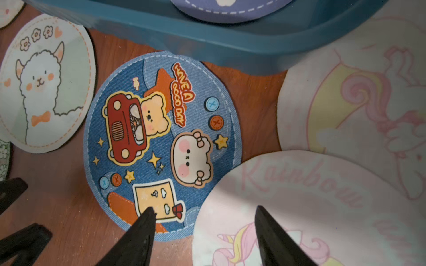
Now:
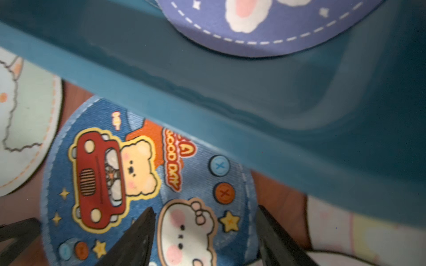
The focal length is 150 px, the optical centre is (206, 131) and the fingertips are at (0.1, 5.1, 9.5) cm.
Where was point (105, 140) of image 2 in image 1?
[128, 99]
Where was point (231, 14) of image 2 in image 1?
out of view
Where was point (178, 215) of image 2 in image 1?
[184, 143]
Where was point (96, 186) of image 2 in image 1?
[124, 132]
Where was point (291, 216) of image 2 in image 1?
[267, 132]
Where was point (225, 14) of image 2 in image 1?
out of view
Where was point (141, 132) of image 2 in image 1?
[155, 89]
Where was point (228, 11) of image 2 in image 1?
out of view
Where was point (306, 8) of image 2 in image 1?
out of view
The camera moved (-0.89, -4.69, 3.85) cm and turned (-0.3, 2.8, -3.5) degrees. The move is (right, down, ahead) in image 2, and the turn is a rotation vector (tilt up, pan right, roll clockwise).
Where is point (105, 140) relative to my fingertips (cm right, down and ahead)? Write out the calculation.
Same point in image 1: (128, 99)
Lens distortion: small
With the camera's turn undone = (128, 99) rotated by (0.3, -2.8, 3.5) degrees = (121, 92)
Shift in y = 92 - 140 = -48 px
Pixels from centre = 92 - 131 = -39 px
Depth = (focal length * move down - pixels from centre * move ahead) / shift = (150 * (-4.69) - (-39) * 3.85) / (-48) = (-703.5 - (-150.15)) / (-48) = -553.35 / (-48) = 11.5 cm
Right of the camera = (x - centre x) * depth / focal length = (105 - 206) * 11.5 / 150 = -7.7 cm
Down from the camera = (y - centre y) * depth / focal length = (140 - 131) * 11.5 / 150 = 0.7 cm
From the fingertips = (right, down, depth) - fingertips = (-7.7, 0.7, 11.5) - (0.1, 5.1, 9.5) = (-7.8, -4.4, 2.0) cm
Between the fingers? no
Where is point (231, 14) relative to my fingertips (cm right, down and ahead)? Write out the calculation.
Same point in image 1: out of view, so can't triangulate
Estimated depth ≈ 9.4 cm
Right of the camera ≈ 1.6 cm
Down from the camera ≈ -6.8 cm
From the fingertips = (right, down, depth) - fingertips = (1.6, -6.8, 9.4) - (0.1, 5.1, 9.5) = (1.5, -11.9, -0.1) cm
Between the fingers? no
